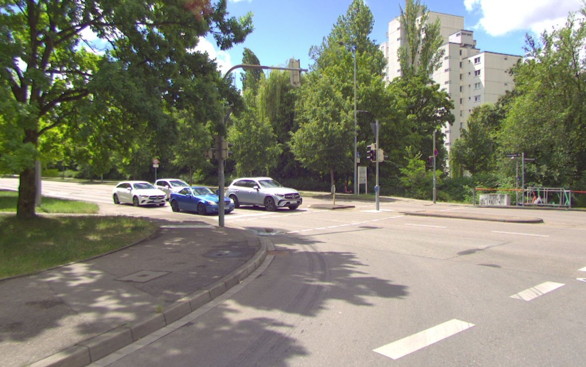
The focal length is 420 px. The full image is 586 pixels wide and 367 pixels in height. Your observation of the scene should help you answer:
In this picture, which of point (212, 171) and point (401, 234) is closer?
point (401, 234)

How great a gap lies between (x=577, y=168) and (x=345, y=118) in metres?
21.2

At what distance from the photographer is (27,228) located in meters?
10.2

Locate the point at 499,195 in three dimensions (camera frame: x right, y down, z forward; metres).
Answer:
(16.34, 0.91, 34.28)

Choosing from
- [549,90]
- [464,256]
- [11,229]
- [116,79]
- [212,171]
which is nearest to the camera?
[116,79]

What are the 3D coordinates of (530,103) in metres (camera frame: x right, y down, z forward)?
(20.78, -6.77, 38.01)

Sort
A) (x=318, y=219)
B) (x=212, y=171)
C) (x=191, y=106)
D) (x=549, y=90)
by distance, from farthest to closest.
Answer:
(x=212, y=171) → (x=549, y=90) → (x=318, y=219) → (x=191, y=106)

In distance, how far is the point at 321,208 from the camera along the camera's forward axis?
21.3 meters

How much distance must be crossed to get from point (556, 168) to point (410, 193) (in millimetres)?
11719

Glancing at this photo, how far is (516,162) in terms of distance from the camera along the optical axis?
3570cm

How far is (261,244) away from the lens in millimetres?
9442

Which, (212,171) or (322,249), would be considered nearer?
(322,249)

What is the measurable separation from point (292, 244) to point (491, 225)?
7772 mm

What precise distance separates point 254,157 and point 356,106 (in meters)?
9.71

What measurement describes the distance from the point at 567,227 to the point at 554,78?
26570 mm

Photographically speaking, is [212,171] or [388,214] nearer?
[388,214]

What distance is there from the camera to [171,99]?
11.3m

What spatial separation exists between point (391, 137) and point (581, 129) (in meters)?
14.9

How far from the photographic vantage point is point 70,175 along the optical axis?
222ft

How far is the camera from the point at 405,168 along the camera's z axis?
3255 cm

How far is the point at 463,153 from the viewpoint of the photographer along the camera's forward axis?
47303 millimetres

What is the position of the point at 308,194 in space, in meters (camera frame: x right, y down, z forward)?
(1.11, 0.81, 31.29)

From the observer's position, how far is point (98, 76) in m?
8.24
